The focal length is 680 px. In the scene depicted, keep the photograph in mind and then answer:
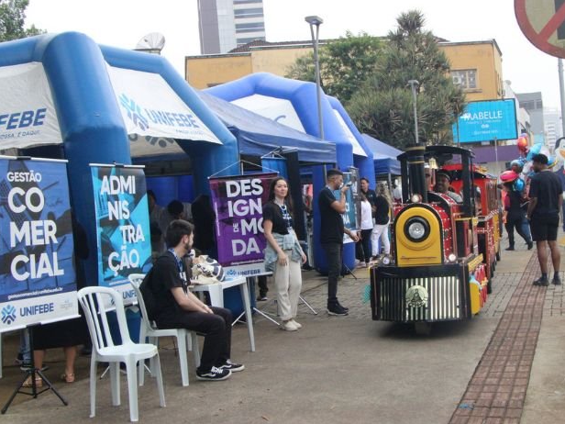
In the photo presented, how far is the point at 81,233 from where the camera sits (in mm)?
6896

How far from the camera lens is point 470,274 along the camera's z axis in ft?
25.4

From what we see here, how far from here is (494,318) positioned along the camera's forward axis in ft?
27.5

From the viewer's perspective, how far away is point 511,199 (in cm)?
1704

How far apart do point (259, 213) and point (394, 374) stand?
3.19 meters

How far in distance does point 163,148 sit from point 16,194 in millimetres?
5956

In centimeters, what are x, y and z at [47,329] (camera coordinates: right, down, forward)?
(-218, 109, 636)

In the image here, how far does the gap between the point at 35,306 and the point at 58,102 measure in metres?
2.42

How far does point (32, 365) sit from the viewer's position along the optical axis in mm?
6104

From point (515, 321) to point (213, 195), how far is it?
4034mm

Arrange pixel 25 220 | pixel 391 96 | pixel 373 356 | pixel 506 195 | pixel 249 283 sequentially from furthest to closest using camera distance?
pixel 391 96
pixel 506 195
pixel 249 283
pixel 373 356
pixel 25 220

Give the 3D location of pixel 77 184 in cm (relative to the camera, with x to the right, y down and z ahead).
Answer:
(-212, -28, 708)

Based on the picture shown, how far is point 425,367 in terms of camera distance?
20.6 ft

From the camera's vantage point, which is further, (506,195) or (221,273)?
(506,195)

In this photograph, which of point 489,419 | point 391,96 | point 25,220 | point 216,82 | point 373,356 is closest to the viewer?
point 489,419

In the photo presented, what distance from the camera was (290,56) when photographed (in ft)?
168

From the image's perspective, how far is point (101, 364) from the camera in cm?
730

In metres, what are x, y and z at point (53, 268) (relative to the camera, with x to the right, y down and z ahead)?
(-2.00, 0.49, 6.00)

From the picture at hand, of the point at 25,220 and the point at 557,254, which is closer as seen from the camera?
the point at 25,220

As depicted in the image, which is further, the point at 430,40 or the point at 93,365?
the point at 430,40

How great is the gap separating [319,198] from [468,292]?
2591mm

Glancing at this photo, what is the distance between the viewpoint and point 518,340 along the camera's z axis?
7202 millimetres

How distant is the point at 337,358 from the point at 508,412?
2.27 m
